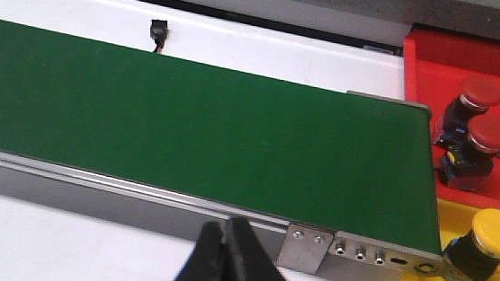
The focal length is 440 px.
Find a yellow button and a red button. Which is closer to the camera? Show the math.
Yellow button: pixel (492, 225), depth: about 32.2 cm
Red button: pixel (478, 90), depth: about 41.6 cm
Comparison: 32.2 < 41.6
Closer to the camera: yellow button
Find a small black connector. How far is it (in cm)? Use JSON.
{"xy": [158, 28], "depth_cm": 55.1}
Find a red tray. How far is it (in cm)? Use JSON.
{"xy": [440, 58], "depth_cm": 55.0}
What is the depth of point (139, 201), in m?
0.35
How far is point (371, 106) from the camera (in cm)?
40.4
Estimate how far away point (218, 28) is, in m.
0.58
